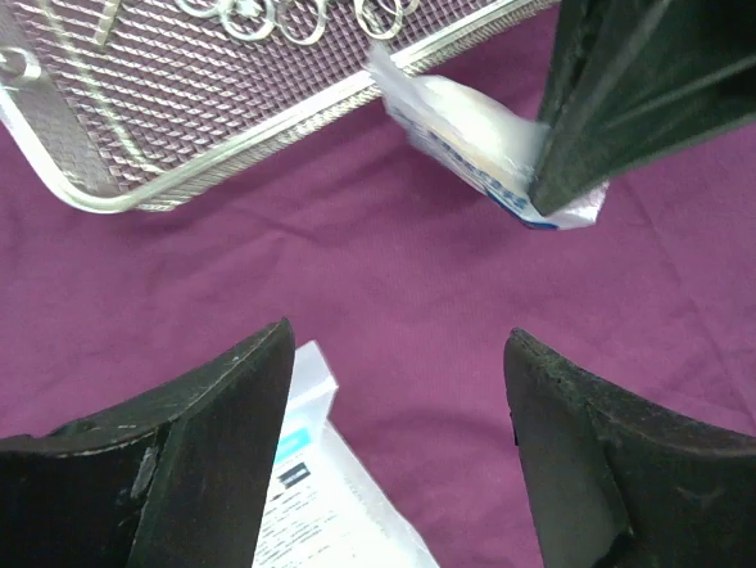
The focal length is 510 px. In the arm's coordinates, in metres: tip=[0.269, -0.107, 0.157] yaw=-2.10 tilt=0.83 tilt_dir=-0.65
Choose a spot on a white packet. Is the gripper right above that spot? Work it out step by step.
White packet: pixel (455, 124)
Spot straight below the gripper: (367, 291)
Offset right in the picture ≈ 0.023 m
Offset up in the picture ≈ 0.068 m
Picture right, in the arm's axes = (cos(yaw), sin(yaw)) = (cos(-2.10), sin(-2.10)) = (-0.505, -0.863)
Picture up, in the arm's axes = (-sin(yaw), cos(yaw)) = (0.863, -0.505)
Move = offset right * picture right + offset up * picture up = 0.023 * (-0.505, -0.863) + 0.068 * (0.863, -0.505) = (0.047, -0.054) m
Target = tip + move = (0.269, -0.107) + (0.047, -0.054) = (0.316, -0.161) m
Distance to move = sqrt(0.047^2 + (-0.054)^2) = 0.072 m
Lined up (within 0.02 m)? 0.072 >= 0.02, so no
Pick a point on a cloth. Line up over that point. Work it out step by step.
Cloth: pixel (686, 300)
Spot straight below the gripper: (367, 291)
Offset right in the picture ≈ 0.198 m
Offset up in the picture ≈ -0.006 m
Picture right, in the arm's axes = (cos(yaw), sin(yaw)) = (cos(-2.10), sin(-2.10)) = (-0.505, -0.863)
Picture up, in the arm's axes = (-sin(yaw), cos(yaw)) = (0.863, -0.505)
Move = offset right * picture right + offset up * picture up = 0.198 * (-0.505, -0.863) + (-0.006) * (0.863, -0.505) = (-0.105, -0.168) m
Target = tip + move = (0.269, -0.107) + (-0.105, -0.168) = (0.164, -0.275) m
Distance to move = sqrt((-0.105)^2 + (-0.168)^2) = 0.198 m
Lined up before the move (within 0.02 m)? 0.198 >= 0.02, so no
